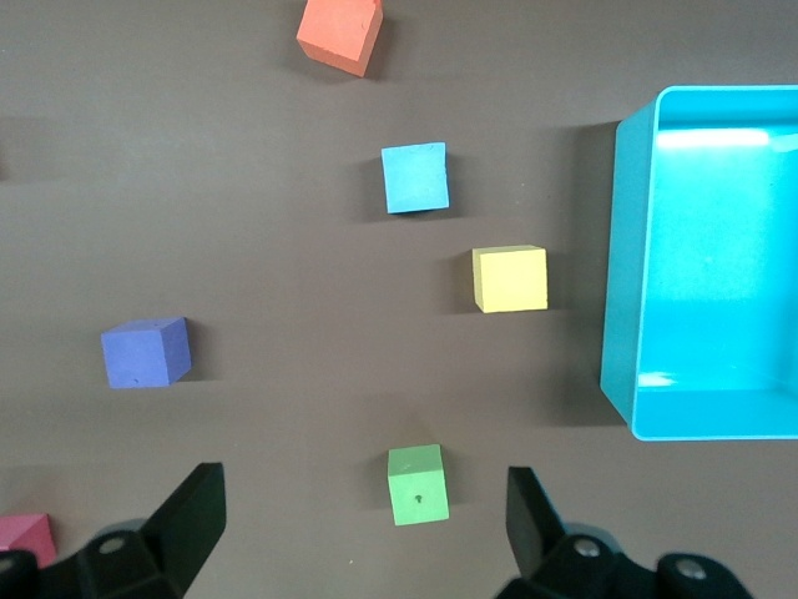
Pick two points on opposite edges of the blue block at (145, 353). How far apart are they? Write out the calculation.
Real span ~ 7.2 cm
Edges: (143, 319), (148, 385)
Span in pixels = sqrt((148 - 143)**2 + (385 - 319)**2) = 66 px
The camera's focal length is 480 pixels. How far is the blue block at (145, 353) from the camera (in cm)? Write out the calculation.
Distance from the camera = focal length * real span / span in pixels = 480 * 7.2 / 66 = 52.4 cm
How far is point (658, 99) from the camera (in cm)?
40.3
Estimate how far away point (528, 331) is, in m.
0.545
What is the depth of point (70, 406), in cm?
56.2
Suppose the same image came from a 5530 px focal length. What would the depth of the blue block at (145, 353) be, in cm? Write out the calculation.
Distance from the camera = focal length * real span / span in pixels = 5530 * 7.2 / 66 = 603.3 cm
